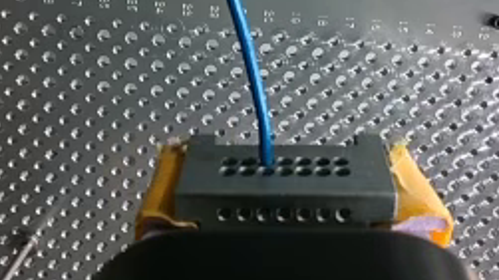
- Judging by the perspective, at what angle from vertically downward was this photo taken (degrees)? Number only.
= 24
